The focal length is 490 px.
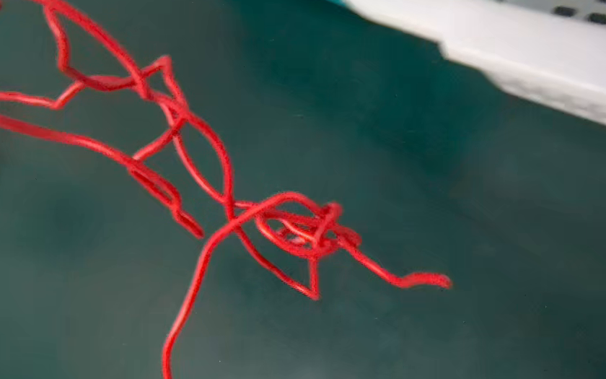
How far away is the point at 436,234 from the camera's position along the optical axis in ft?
0.76

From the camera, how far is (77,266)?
359 millimetres

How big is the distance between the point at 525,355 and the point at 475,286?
0.04m

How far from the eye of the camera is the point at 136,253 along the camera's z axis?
0.33 m

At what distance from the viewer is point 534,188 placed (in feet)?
0.71

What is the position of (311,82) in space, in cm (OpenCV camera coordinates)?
(0.7, -5.8, 30.5)

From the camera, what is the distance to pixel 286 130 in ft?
0.99

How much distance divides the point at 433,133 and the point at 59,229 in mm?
290

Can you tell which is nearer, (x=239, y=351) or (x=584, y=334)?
(x=584, y=334)

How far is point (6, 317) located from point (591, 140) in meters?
0.41

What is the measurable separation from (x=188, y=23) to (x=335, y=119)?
161mm

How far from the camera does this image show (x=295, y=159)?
0.29 metres

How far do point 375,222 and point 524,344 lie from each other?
91 mm

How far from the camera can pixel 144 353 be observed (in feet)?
0.98

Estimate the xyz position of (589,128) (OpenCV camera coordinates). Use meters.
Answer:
(0.127, -0.024, 0.213)

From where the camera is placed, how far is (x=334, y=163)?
276mm

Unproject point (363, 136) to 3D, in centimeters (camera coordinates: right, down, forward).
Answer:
(3.4, -2.6, 27.3)

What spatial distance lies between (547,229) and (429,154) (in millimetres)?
68

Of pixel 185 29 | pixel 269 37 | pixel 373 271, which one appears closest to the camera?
pixel 373 271

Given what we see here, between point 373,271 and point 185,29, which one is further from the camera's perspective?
point 185,29

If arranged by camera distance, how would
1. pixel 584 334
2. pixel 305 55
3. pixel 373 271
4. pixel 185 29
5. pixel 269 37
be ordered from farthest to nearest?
pixel 185 29 > pixel 269 37 > pixel 305 55 > pixel 373 271 > pixel 584 334

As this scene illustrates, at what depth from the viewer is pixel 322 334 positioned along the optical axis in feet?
0.79
